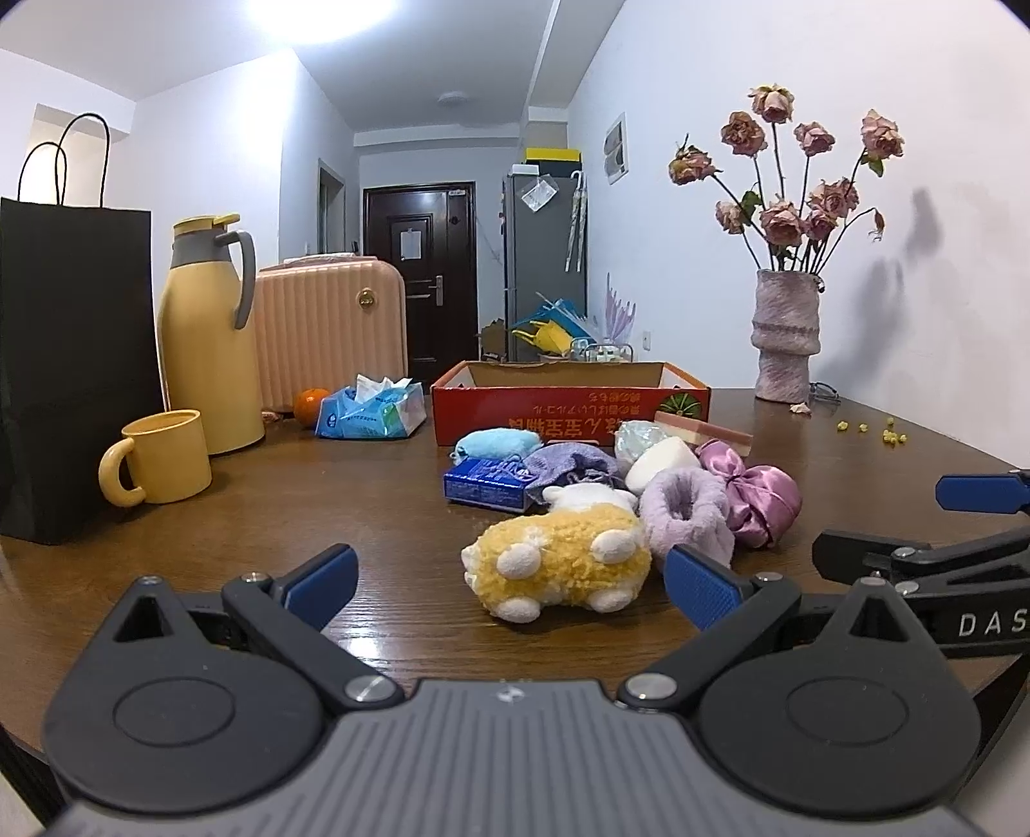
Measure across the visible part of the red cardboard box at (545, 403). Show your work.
Actual size ≈ 31.8 cm
Opposite edges: (432, 403), (709, 403)
Apparent size = 709 − 432 = 277 px
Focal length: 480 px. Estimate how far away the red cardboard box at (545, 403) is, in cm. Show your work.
Distance from the camera = focal length × actual size / apparent size = 480 × 31.8 / 277 = 55.1 cm
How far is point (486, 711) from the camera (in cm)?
5.5
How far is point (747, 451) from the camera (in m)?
0.434
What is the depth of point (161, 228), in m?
2.318
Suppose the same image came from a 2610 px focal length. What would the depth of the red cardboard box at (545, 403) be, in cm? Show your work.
Distance from the camera = focal length × actual size / apparent size = 2610 × 31.8 / 277 = 299.6 cm
